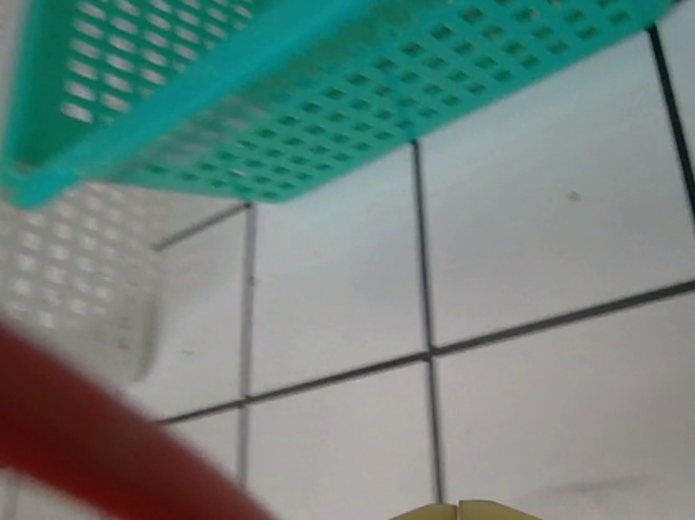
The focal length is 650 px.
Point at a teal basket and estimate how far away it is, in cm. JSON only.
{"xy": [241, 45], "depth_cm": 16.5}
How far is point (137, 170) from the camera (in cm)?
23.1
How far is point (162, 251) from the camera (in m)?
0.353
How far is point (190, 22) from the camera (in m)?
0.309
